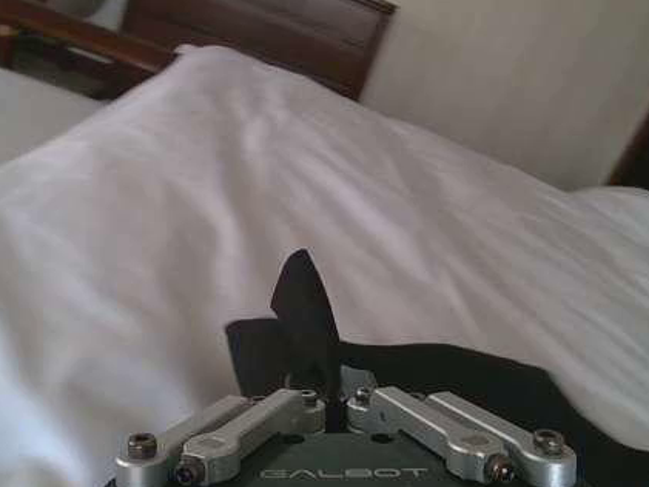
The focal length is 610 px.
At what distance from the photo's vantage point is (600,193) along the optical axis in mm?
1531

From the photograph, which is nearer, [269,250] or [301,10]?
[269,250]

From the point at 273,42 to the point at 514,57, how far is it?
4.429 ft

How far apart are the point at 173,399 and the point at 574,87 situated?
11.476 ft

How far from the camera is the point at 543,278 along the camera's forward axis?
0.703 m

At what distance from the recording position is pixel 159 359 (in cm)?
30.8

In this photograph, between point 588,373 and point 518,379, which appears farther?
point 588,373

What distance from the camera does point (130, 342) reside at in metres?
0.310

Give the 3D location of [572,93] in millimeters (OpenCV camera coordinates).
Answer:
(1343, -816, 3360)

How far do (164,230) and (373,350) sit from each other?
176 mm

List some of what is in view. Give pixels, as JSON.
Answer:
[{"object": "black cloth", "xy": [304, 312]}]

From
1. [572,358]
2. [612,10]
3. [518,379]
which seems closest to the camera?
[518,379]

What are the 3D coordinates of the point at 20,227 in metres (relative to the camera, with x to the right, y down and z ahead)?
(-0.199, -0.011, 0.388)

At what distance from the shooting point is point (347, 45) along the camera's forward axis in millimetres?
2762

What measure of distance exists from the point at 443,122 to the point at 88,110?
2480 millimetres

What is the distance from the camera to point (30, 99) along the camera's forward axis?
113.2 centimetres

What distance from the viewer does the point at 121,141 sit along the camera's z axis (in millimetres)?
627

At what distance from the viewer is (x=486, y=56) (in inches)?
128.87
